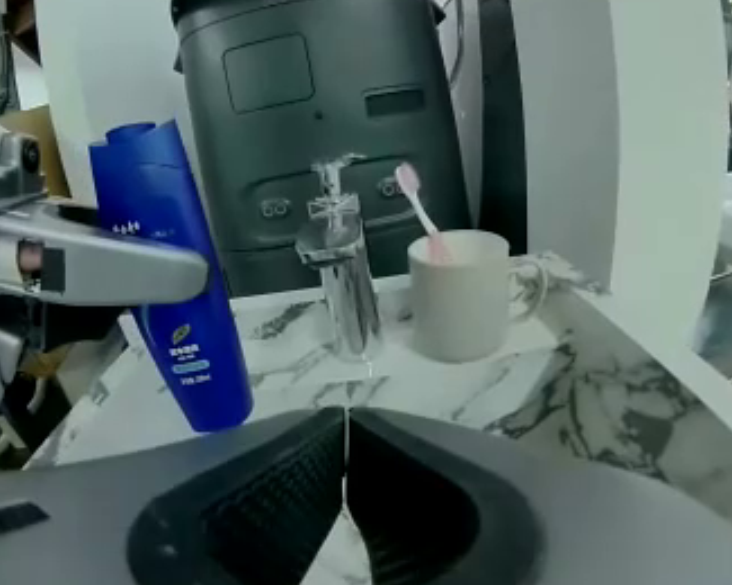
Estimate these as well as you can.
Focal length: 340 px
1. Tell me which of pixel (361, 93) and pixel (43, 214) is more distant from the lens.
pixel (361, 93)
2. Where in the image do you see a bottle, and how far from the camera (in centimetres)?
(206, 347), 17 centimeters
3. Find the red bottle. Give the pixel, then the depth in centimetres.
No red bottle in view
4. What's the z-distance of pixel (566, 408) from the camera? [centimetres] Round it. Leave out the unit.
31
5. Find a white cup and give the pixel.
(467, 291)
